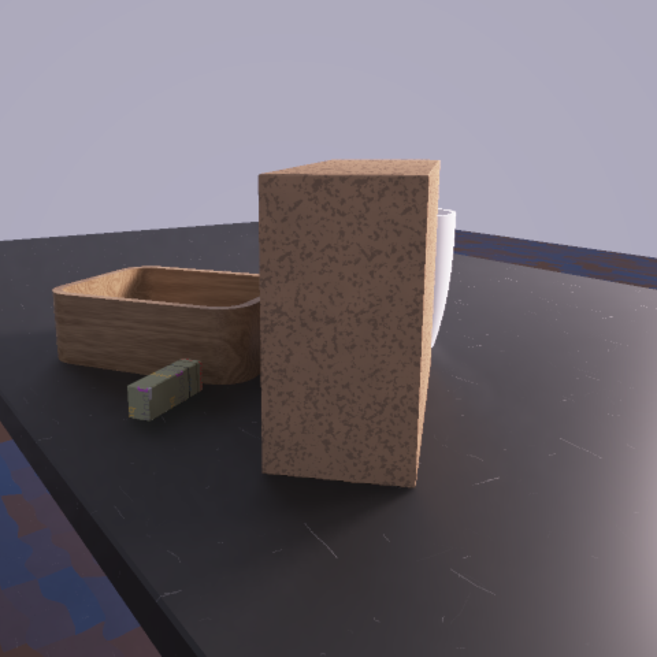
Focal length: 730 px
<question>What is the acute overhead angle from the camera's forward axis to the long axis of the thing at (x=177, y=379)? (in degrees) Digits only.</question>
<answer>21</answer>
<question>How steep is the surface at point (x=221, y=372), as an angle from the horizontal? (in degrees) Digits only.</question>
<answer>90</answer>
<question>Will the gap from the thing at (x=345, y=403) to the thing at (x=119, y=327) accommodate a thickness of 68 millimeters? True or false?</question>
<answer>False.</answer>
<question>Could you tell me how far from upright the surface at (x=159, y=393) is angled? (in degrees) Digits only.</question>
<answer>1</answer>
